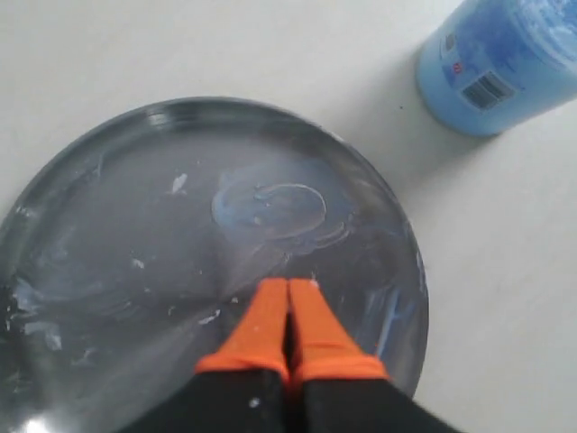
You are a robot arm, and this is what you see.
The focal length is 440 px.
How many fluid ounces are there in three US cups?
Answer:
There are 24 US fluid ounces in three US cups.
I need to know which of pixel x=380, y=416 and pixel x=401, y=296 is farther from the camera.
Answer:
pixel x=401, y=296
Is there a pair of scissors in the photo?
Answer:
No, there are no scissors in the photo.
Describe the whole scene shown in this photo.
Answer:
A round, dark grey plate-like object with pale smears and marks lies on a light surface. A light blue container with a barcode is at the upper right. The orange-tipped jaws of a gripper reach in from the bottom edge.
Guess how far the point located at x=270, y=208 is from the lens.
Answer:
293 mm
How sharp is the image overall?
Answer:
Somewhat soft and blurry
